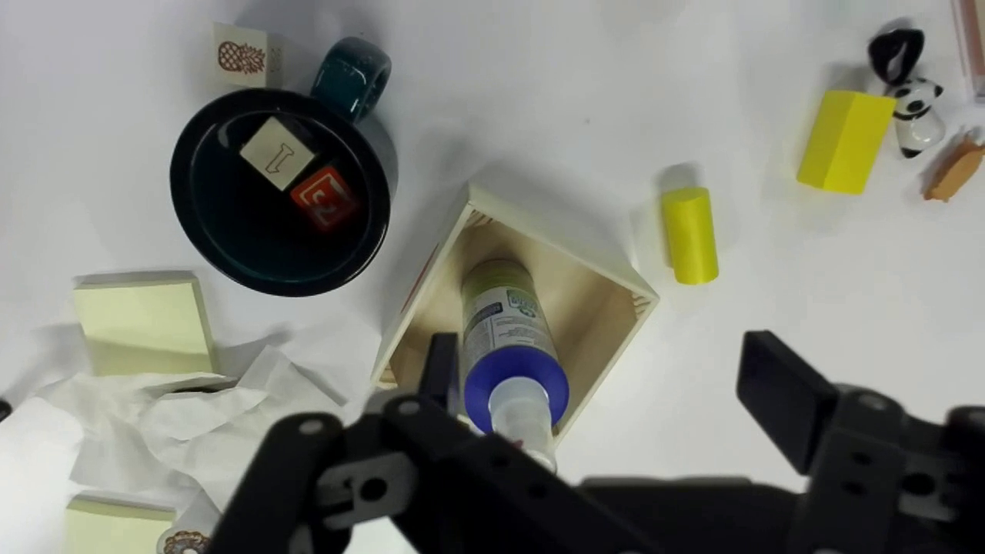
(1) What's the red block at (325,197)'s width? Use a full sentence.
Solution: The red block at (325,197) is roughly 0.03 m across.
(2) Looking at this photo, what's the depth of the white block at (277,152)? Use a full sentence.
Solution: The distance between the lens and the white block at (277,152) is 0.31 m.
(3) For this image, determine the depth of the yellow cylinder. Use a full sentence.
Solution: The camera depth at the yellow cylinder is 0.37 m.
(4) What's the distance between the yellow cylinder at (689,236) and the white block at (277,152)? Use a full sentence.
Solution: Going straight from the yellow cylinder to the white block at (277,152) covers 0.26 m.
